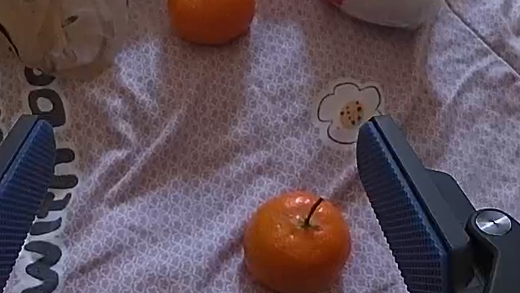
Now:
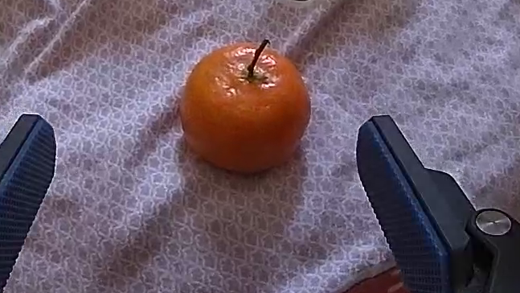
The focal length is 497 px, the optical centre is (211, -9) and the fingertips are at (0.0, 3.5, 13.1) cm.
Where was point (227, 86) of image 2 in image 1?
[286, 232]
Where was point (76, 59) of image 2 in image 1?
[151, 188]
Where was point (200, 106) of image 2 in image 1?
[263, 248]
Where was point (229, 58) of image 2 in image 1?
[288, 207]
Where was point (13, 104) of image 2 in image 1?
[95, 226]
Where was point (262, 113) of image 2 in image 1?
[313, 255]
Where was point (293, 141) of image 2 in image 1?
[335, 271]
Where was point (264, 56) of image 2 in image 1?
[317, 209]
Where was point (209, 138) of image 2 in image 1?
[266, 267]
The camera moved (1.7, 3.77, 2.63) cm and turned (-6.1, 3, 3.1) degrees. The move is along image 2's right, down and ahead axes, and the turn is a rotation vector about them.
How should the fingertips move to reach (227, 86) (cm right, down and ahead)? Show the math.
In image 1: (286, 232)
Lens distortion: too large to triangulate
Estimated depth ~ 13.7 cm
Right of the camera = (x - centre x) * depth / focal length = (227 - 211) * 13.7 / 497 = 0.4 cm
Down from the camera = (y - centre y) * depth / focal length = (86 - (-9)) * 13.7 / 497 = 2.6 cm
Offset = (right, down, depth) - fingertips = (0.4, 2.6, 13.7) - (0.0, 3.5, 13.1) = (0.4, -0.9, 0.6) cm
Is that point where the fingertips would close? maybe
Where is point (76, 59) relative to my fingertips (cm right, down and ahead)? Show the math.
In image 1: (151, 188)
Lens distortion: too large to triangulate
Estimated depth ~ 16.8 cm
Right of the camera ~ -4.7 cm
Down from the camera ~ 2.4 cm
Offset = (right, down, depth) - fingertips = (-4.7, 2.4, 16.8) - (0.0, 3.5, 13.1) = (-4.7, -1.1, 3.7) cm
Is that point where the fingertips would close? no
